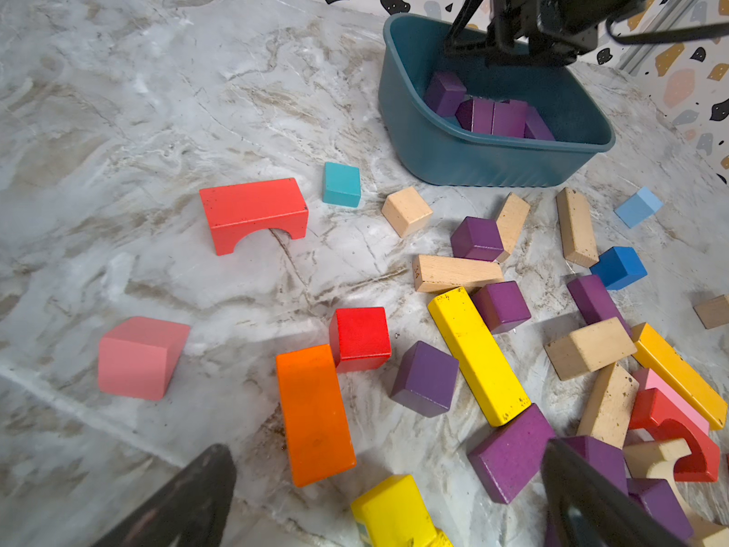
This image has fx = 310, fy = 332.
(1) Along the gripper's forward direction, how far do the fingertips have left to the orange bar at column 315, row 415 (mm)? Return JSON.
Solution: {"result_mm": 44}
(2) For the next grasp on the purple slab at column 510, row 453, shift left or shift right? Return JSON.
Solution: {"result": "right"}
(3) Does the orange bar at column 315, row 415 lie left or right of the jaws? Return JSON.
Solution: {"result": "left"}
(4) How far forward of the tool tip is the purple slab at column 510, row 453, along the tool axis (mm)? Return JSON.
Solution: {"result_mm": 60}
